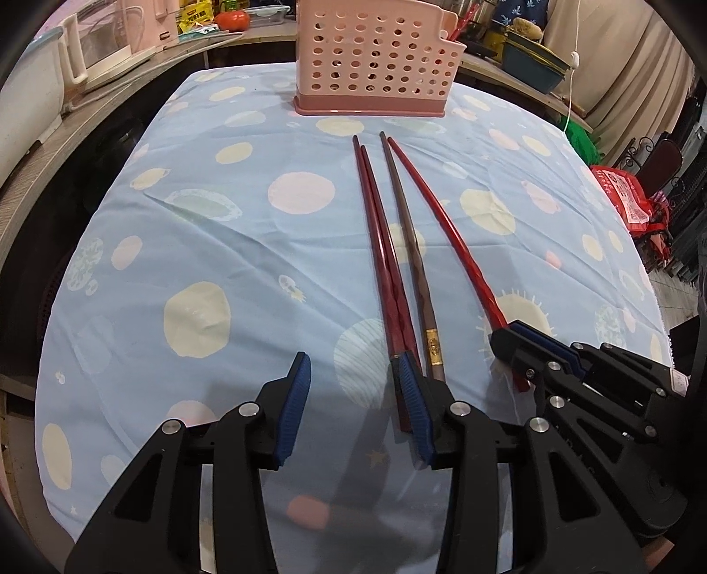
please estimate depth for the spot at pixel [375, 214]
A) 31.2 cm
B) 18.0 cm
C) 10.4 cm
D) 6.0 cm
B
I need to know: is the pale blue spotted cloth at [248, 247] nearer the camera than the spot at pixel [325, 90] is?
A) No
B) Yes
B
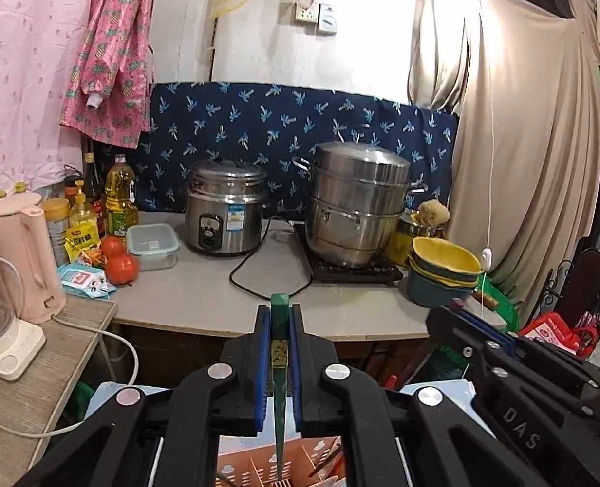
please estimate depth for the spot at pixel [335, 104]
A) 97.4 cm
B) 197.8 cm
A
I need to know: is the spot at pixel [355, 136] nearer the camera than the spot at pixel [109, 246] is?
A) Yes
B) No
B
